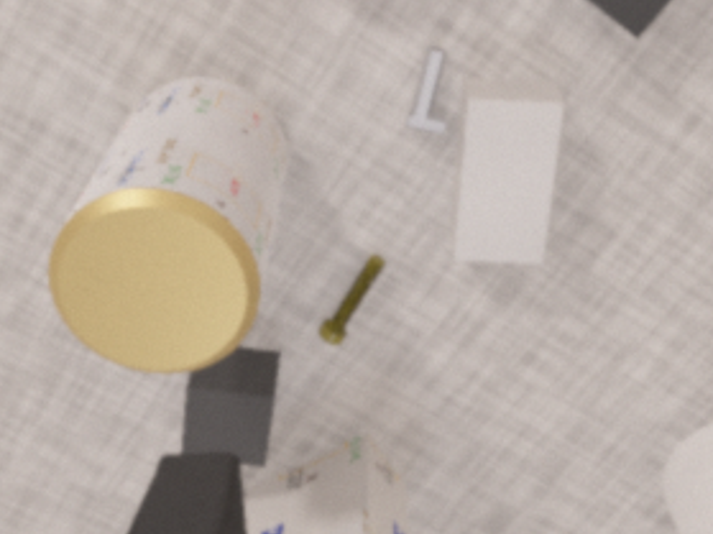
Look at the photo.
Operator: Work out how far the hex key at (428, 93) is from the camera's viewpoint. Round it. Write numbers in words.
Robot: Forty-one centimetres.
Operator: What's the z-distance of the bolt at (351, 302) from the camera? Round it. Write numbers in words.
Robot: Forty-five centimetres.
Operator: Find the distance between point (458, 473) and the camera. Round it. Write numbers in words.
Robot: Fifty-one centimetres.
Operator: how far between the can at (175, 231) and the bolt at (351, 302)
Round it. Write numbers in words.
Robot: Fifteen centimetres.
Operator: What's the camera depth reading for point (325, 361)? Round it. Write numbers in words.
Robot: Forty-eight centimetres.
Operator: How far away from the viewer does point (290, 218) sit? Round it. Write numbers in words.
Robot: Forty-five centimetres.
